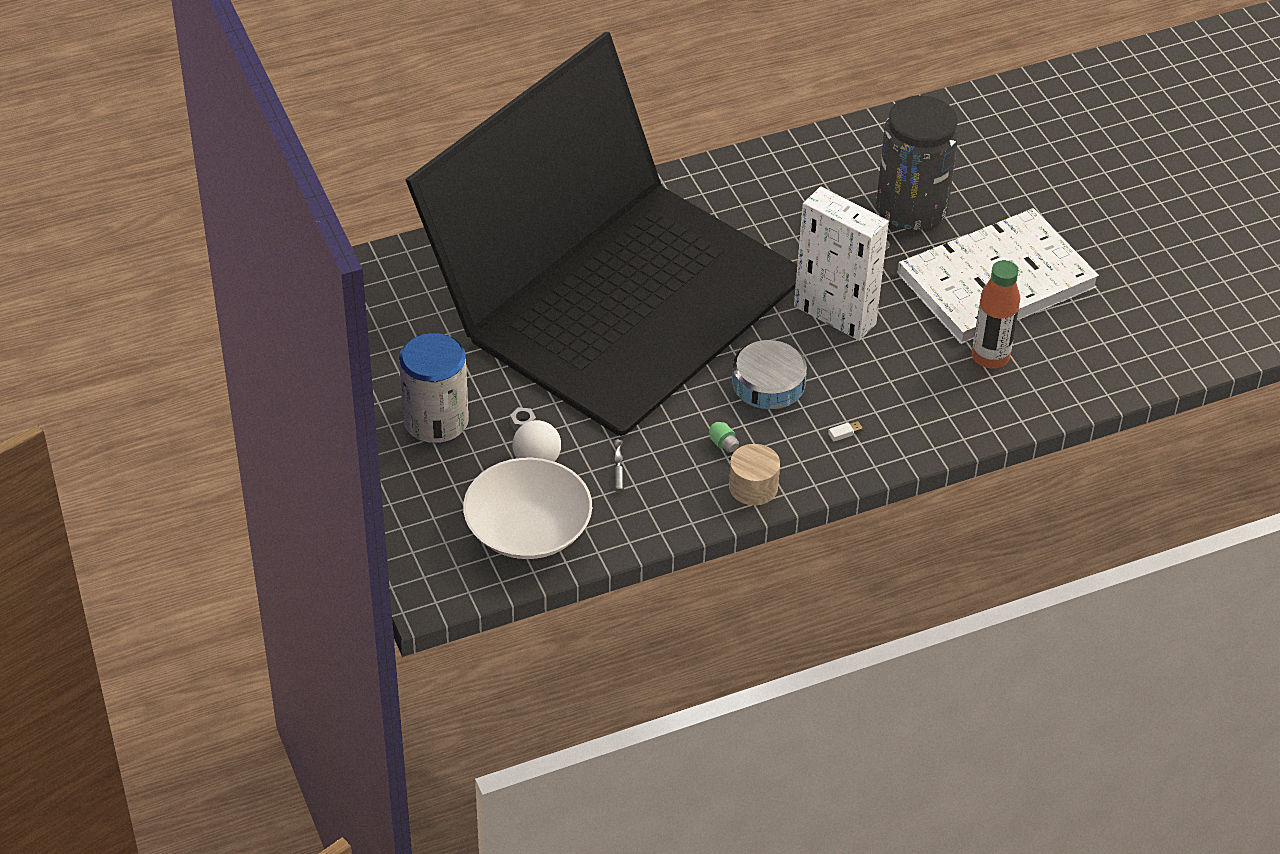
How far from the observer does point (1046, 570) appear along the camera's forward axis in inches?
158.83

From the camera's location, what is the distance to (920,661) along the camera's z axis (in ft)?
8.707

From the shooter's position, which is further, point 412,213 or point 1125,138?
point 412,213

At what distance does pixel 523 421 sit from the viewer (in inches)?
116.55

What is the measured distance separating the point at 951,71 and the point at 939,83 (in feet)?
0.140

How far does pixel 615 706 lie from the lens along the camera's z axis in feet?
12.615

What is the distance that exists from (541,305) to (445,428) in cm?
23.4

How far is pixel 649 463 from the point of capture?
2.939 m

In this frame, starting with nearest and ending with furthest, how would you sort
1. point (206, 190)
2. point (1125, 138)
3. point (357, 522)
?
point (357, 522)
point (206, 190)
point (1125, 138)

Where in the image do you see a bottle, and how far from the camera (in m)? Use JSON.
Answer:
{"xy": [997, 316], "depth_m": 2.986}

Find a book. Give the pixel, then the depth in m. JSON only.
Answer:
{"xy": [970, 262], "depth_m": 3.138}

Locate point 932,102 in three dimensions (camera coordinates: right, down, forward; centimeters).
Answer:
(35.1, -39.0, 313.8)

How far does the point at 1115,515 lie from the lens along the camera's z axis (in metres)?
4.112

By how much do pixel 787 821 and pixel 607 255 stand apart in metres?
0.753

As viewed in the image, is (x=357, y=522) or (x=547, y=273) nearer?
(x=357, y=522)

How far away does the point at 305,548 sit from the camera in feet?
9.914

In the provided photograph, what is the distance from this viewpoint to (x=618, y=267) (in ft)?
10.277

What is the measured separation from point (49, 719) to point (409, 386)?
761mm

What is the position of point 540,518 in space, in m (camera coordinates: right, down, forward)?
(-0.110, 0.101, 2.876)
